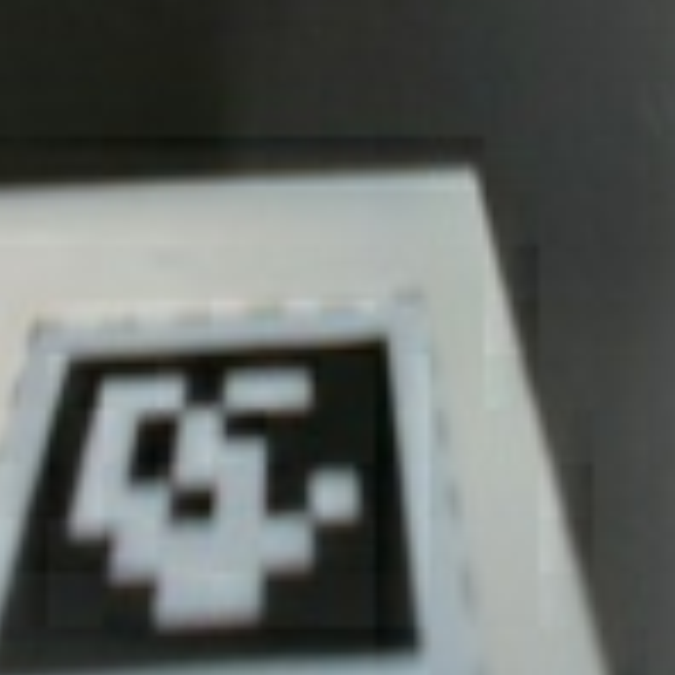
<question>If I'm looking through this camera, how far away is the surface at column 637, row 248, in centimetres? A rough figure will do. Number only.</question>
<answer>12</answer>
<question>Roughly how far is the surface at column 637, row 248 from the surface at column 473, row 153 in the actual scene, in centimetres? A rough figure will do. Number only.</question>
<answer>2</answer>
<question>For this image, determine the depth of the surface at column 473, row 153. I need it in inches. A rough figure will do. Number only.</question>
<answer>5</answer>
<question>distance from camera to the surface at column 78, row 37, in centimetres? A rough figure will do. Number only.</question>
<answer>11</answer>
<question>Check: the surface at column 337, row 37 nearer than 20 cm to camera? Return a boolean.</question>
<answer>True</answer>
